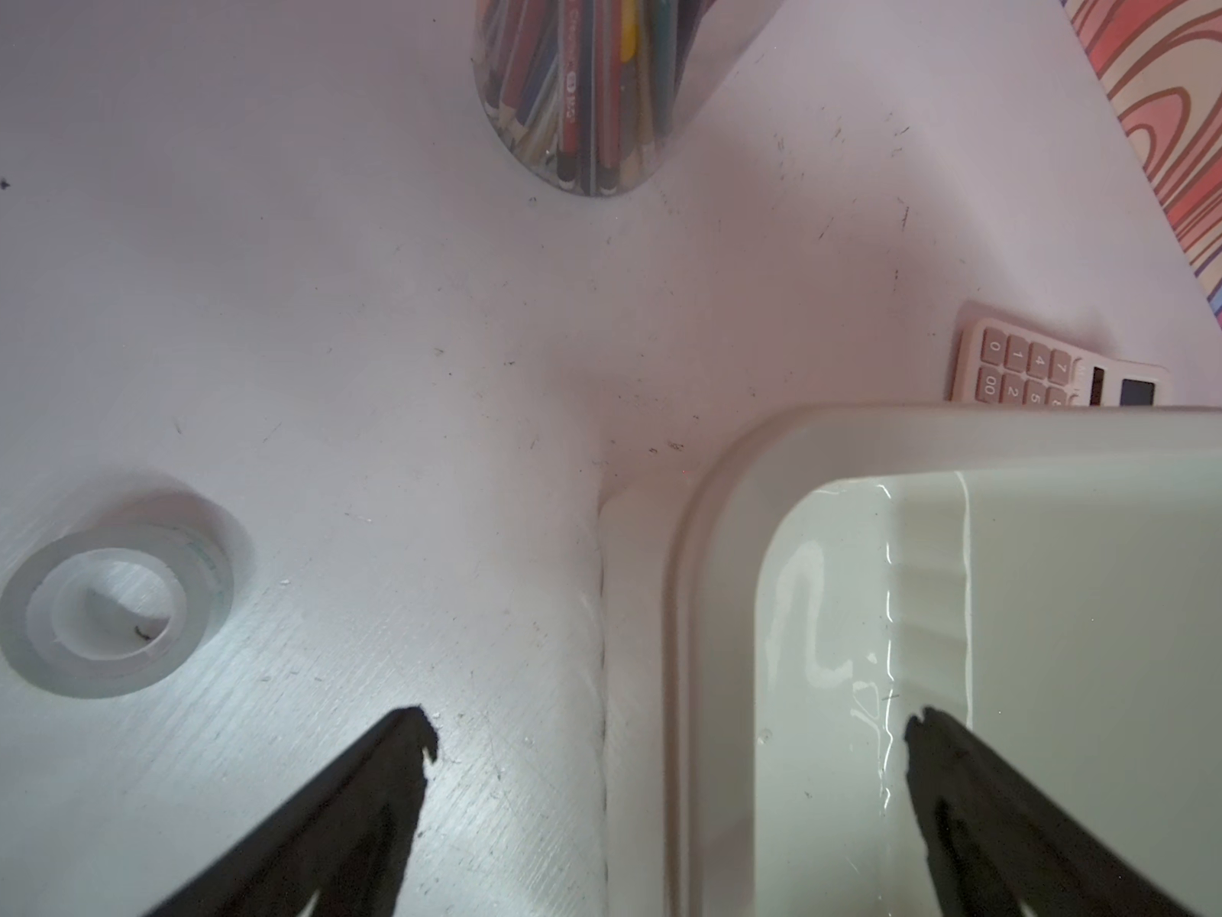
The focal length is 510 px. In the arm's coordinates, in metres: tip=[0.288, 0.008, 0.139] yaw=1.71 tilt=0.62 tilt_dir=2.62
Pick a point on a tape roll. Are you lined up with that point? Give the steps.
Tape roll: pixel (112, 613)
Spot straight below the gripper: (539, 584)
Offset right in the image ≈ -0.133 m
Offset up in the image ≈ 0.004 m
Image right, in the arm's axes = (cos(yaw), sin(yaw)) = (cos(1.71), sin(1.71)) = (-0.139, 0.990)
Image up, in the arm's axes = (-sin(yaw), cos(yaw)) = (-0.990, -0.139)
Move = offset right × image right + offset up × image up = -0.133 × (-0.139, 0.990) + 0.004 × (-0.990, -0.139) = (0.015, -0.132) m
Target = tip + move = (0.288, 0.008) + (0.015, -0.132) = (0.303, -0.124) m
Length of the move = √(0.015² + (-0.132)²) = 0.133 m
Lined up (within 0.02 m)? 0.133 ≥ 0.02, so no
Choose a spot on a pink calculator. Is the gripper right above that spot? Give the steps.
Pink calculator: pixel (1040, 372)
Spot straight below the gripper: (539, 584)
Offset right in the image ≈ 0.294 m
Offset up in the image ≈ 0.094 m
Image right, in the arm's axes = (cos(yaw), sin(yaw)) = (cos(1.71), sin(1.71)) = (-0.139, 0.990)
Image up, in the arm's axes = (-sin(yaw), cos(yaw)) = (-0.990, -0.139)
Move = offset right × image right + offset up × image up = 0.294 × (-0.139, 0.990) + 0.094 × (-0.990, -0.139) = (-0.134, 0.278) m
Target = tip + move = (0.288, 0.008) + (-0.134, 0.278) = (0.154, 0.286) m
Length of the move = √((-0.134)² + 0.278²) = 0.309 m
Lined up (within 0.02 m)? 0.309 ≥ 0.02, so no
